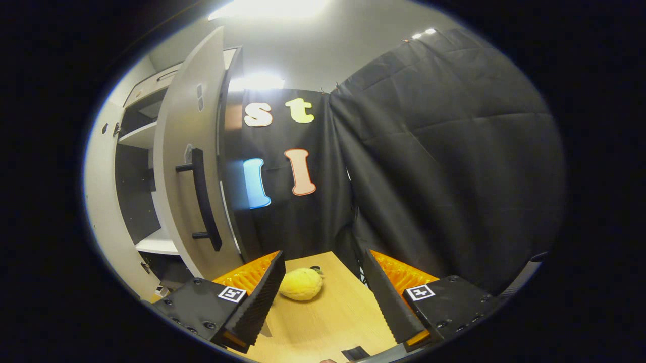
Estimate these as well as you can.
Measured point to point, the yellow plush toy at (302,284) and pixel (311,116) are 116.8 cm apart.
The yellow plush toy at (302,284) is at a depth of 53.2 cm.
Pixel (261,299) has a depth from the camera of 7.2 cm.
